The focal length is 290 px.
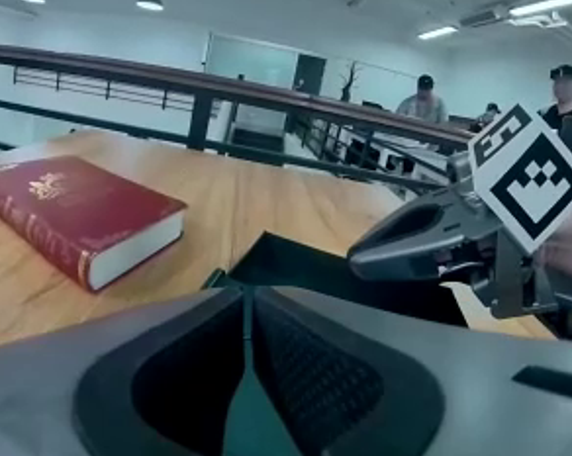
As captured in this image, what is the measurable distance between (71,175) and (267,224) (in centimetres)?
33.3

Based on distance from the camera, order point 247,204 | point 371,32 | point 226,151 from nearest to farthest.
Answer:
point 247,204
point 226,151
point 371,32

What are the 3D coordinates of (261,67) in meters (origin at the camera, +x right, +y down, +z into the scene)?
(-0.404, -3.007, 4.997)

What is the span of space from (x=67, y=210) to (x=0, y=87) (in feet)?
22.65

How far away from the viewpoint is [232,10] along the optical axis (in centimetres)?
433.4

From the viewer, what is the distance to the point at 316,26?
15.656ft

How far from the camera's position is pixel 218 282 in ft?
0.78

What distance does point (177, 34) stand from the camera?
4337mm

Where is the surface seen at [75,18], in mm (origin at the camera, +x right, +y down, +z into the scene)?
(-3911, -3733, 3682)

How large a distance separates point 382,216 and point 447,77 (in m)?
6.91

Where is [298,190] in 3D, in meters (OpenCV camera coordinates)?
(0.032, -0.090, 0.727)

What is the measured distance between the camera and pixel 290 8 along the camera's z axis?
4529 millimetres

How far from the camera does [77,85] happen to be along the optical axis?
478.5 centimetres

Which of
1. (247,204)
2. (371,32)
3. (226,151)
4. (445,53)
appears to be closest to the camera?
(247,204)

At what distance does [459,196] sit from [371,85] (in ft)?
19.86

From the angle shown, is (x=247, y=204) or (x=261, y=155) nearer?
(x=247, y=204)

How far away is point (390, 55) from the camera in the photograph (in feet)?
17.36

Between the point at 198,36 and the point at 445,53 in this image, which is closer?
the point at 198,36

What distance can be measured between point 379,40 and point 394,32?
439 millimetres

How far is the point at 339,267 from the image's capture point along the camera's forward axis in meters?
0.37

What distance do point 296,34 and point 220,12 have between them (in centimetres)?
152.2

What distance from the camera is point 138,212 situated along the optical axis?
13.52 inches

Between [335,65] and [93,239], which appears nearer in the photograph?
[93,239]
